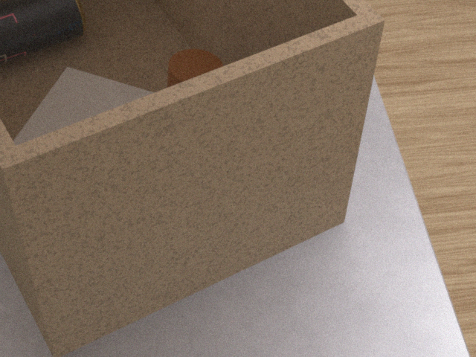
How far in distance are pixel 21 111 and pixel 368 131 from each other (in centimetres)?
31.6

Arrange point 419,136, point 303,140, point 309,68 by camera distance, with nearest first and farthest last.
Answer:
point 309,68 < point 303,140 < point 419,136

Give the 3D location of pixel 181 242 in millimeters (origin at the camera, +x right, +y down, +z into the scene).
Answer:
(-41, 46, 643)

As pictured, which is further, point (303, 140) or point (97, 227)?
point (303, 140)

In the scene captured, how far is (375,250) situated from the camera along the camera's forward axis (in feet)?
2.414

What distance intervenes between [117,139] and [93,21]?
401 millimetres

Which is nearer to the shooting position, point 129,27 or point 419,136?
point 129,27

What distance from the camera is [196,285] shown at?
698 mm

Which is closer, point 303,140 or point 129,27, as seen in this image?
point 303,140

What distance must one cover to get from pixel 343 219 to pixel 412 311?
97mm

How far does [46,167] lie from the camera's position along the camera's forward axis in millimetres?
513

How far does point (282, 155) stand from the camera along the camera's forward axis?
0.632 meters

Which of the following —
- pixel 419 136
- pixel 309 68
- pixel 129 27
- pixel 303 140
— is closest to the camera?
pixel 309 68

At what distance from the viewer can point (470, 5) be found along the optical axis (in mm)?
1895

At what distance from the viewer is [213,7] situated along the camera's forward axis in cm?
79.0

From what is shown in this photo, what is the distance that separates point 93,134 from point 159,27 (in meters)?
0.402

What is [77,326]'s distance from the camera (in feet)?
2.133

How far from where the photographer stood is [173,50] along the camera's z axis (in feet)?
2.869

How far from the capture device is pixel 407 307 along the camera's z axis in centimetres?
70.2

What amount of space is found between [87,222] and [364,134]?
1.087 ft

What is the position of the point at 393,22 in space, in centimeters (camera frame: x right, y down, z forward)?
(31.9, -32.1, 185.3)

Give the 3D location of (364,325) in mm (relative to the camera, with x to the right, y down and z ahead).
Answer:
(97, 113, 691)
